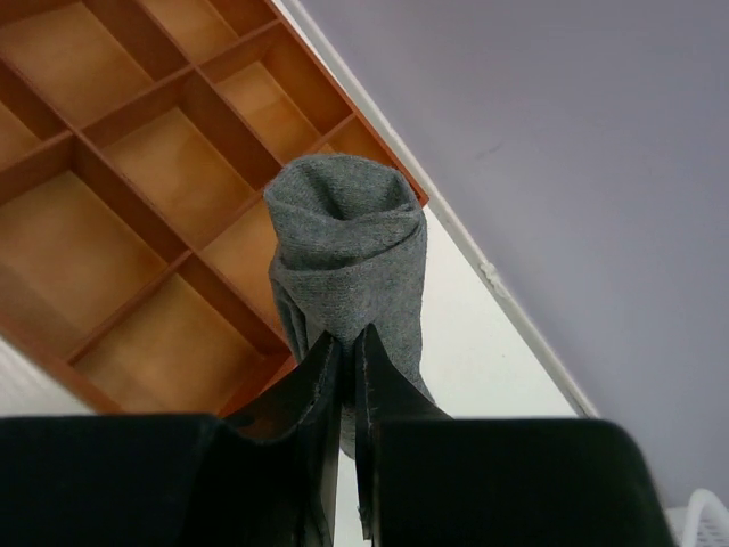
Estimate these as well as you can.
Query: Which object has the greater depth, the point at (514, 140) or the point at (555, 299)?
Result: My answer is the point at (555, 299).
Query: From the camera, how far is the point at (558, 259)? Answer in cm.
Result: Around 41.9 cm.
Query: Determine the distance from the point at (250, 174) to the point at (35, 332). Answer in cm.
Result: Roughly 16.3 cm in a straight line.
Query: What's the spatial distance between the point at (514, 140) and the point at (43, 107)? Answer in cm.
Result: Around 32.4 cm.
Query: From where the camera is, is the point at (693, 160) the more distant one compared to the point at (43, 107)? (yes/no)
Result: yes
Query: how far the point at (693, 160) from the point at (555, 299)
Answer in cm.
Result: ~18.6 cm
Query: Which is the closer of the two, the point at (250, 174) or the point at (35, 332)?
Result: It's the point at (35, 332).
